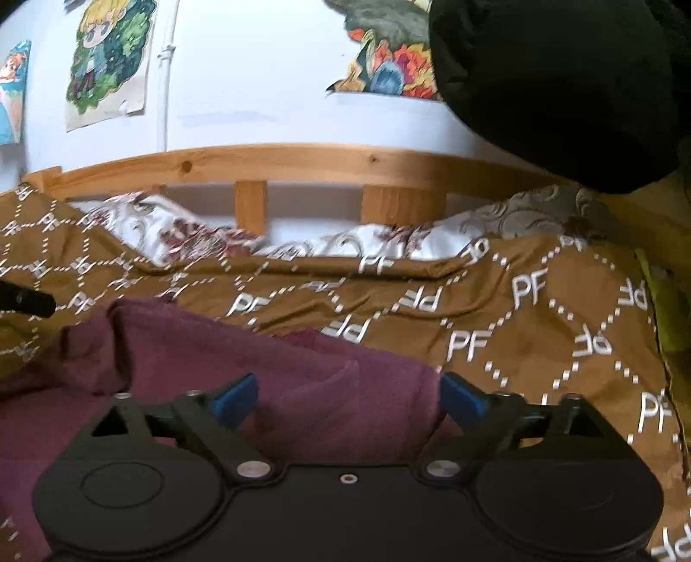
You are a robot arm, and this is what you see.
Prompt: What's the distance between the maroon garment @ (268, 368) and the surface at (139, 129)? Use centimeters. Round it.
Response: 53

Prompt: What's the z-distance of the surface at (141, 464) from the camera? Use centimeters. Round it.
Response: 5

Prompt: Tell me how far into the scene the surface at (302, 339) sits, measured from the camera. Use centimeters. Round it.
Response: 25

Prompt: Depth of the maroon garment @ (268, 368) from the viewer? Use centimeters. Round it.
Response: 23

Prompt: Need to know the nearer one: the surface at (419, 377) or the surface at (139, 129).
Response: surface at (419, 377)

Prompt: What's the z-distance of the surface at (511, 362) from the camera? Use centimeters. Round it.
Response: 20

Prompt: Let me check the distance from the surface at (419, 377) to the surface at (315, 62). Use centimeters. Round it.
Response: 47

